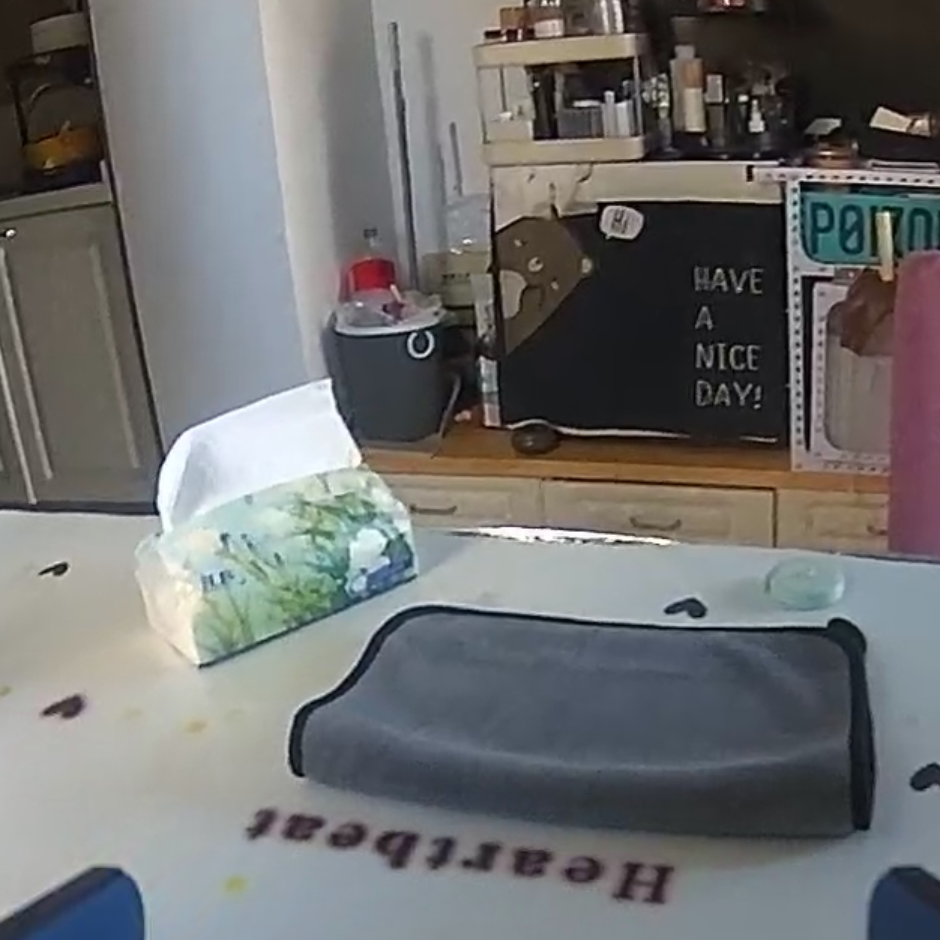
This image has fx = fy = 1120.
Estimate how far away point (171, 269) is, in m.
2.333
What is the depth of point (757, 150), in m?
1.979
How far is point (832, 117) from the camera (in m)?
2.183
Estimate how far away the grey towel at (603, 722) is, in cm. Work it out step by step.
Physical size ≈ 30.2 cm
Endpoints: (297, 713), (872, 730)
Apparent size = √((872 − 297)² + (730 − 713)²) = 575 px
Distance = focal length × physical size ÷ apparent size = 1120 × 30.2 ÷ 575 = 58.8 cm
